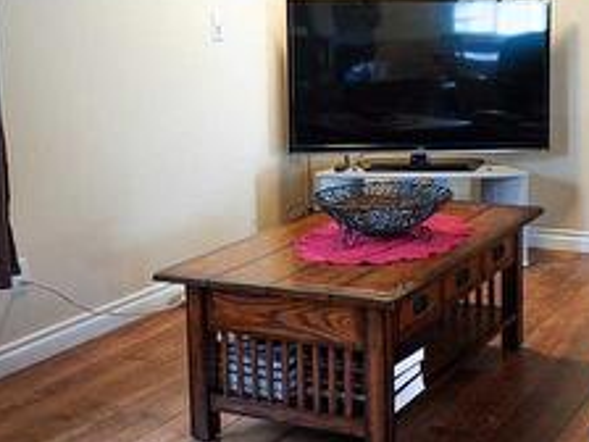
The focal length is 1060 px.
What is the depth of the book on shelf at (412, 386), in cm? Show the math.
Opposite edges: (402, 364), (402, 411)
Real size: about 12.8 cm
Size in the image = 411 - 364 = 47 px
Distance = focal length * real size / size in the image = 1060 * 12.8 / 47 = 288.7 cm
